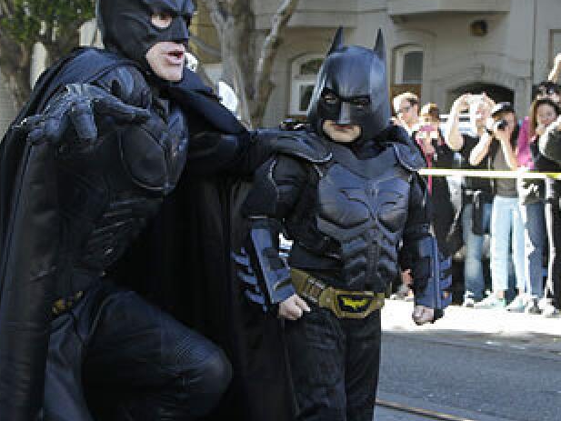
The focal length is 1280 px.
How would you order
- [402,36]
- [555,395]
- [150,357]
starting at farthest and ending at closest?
[402,36] > [555,395] > [150,357]

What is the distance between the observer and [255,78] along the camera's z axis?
1966 centimetres

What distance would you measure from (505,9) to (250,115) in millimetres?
7164

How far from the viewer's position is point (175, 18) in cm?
425

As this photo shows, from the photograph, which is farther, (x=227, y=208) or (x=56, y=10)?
(x=56, y=10)

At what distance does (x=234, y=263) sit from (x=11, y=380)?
1.10 metres

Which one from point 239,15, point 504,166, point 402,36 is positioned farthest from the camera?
point 402,36

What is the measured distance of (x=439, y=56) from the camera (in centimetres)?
2577

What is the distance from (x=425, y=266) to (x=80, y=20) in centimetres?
2167

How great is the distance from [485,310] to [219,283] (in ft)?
25.4

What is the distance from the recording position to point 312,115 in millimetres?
4433

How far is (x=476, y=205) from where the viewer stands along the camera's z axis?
12.4 metres

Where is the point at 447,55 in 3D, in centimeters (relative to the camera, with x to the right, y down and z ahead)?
(331, -306, 2565)

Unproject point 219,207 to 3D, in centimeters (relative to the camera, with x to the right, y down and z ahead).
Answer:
(-22, -1, 466)

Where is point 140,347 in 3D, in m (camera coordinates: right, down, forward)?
(-0.46, 0.45, 4.22)

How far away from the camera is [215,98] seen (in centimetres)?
458

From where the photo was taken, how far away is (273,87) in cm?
2037

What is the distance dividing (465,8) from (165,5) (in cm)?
2119

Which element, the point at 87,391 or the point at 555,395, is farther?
the point at 555,395

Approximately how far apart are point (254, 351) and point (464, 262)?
8.34 m

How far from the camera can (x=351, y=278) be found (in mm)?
4255

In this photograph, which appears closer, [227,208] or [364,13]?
[227,208]

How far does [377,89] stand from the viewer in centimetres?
435
